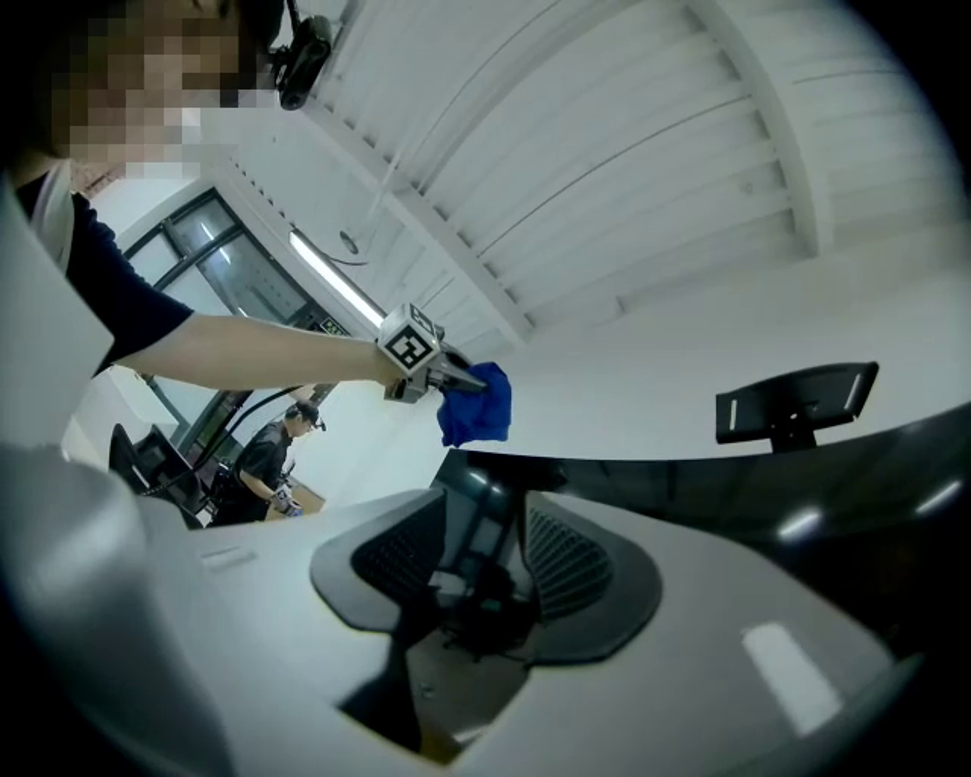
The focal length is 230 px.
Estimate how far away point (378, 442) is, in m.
2.317
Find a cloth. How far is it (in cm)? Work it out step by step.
Pixel: (475, 402)
Edges: (439, 409), (510, 400)
Size in the image = sqrt((510 - 439)^2 + (409 - 400)^2) = 72 px
Real size: about 13.5 cm
Depth = focal length * real size / size in the image = 230 * 13.5 / 72 = 43.1 cm
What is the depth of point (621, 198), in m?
0.823
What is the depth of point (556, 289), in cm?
137.3
